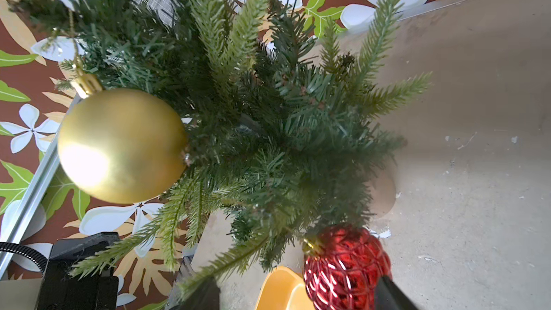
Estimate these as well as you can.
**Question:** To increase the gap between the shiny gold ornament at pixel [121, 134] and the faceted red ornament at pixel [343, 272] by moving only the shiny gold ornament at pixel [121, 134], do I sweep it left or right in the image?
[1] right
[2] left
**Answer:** [2]

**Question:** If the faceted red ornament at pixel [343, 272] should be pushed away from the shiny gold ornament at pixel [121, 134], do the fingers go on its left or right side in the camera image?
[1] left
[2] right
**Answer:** [1]

